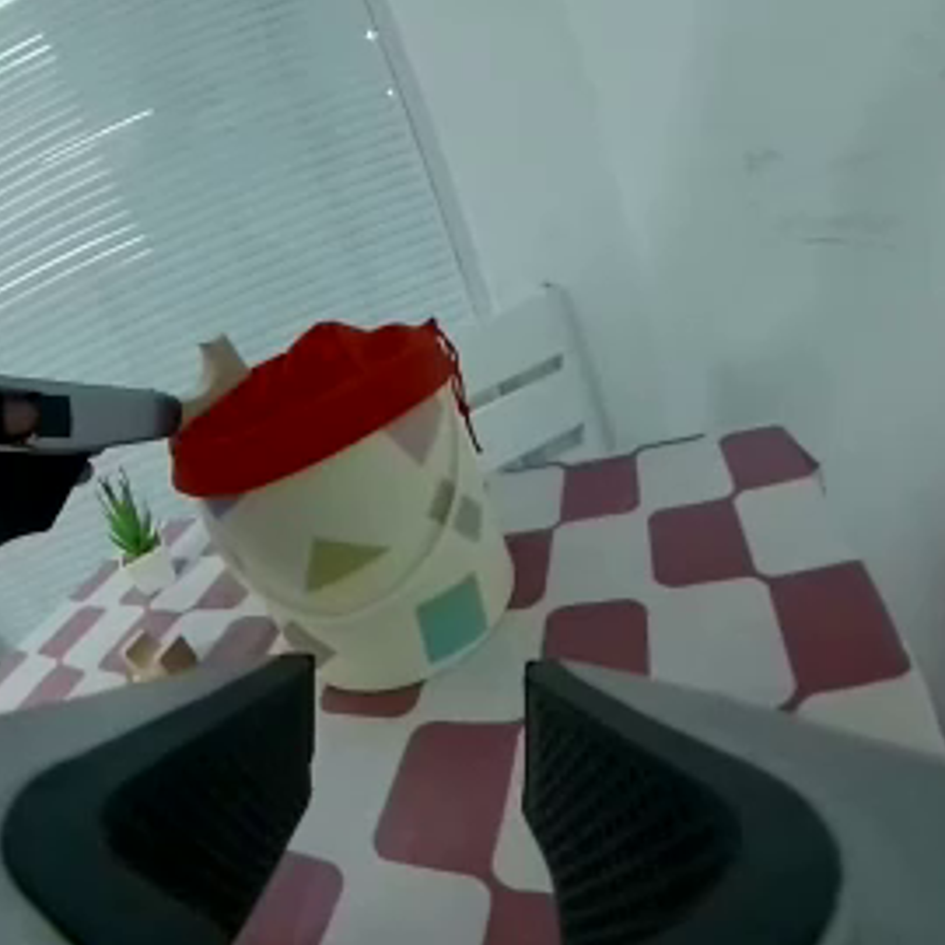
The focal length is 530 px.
- Would a 10 in slot accommodate the bucket widthwise? Reply YES or NO.
- YES
